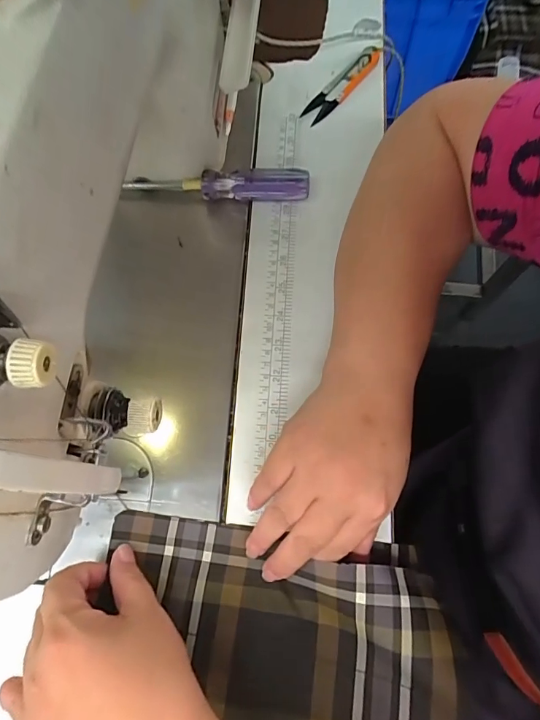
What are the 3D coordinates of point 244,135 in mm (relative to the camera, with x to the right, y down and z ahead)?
(-25, -218, 423)

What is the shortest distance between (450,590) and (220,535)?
0.907ft

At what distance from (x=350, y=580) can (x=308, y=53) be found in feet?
1.495

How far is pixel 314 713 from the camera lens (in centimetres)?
27.5

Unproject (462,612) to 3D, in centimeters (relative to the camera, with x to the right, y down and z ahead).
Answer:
(19.1, 25.0, 43.1)

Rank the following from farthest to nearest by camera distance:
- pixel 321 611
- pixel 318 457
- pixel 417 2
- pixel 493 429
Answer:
pixel 417 2 → pixel 493 429 → pixel 321 611 → pixel 318 457

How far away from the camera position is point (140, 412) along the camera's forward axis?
205 millimetres

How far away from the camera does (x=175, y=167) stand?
14.65 inches

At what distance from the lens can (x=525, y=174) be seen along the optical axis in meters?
0.277

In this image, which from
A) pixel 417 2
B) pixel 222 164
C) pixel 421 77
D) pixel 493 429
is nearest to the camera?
pixel 493 429

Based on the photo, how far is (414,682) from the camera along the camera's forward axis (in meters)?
0.260

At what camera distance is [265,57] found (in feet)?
1.353

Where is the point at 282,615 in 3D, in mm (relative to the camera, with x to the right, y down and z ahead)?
(8, 172, 293)

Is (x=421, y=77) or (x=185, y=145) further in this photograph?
(x=421, y=77)

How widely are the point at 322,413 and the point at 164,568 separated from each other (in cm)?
15.8

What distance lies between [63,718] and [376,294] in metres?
0.306

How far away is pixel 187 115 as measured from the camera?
33.4cm

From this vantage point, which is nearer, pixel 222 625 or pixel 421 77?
pixel 222 625

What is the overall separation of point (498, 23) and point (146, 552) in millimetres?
851

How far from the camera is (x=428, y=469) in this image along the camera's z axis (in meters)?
0.479

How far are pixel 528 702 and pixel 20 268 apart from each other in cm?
51.7

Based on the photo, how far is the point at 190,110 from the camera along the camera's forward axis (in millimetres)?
332

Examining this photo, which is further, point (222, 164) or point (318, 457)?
point (222, 164)
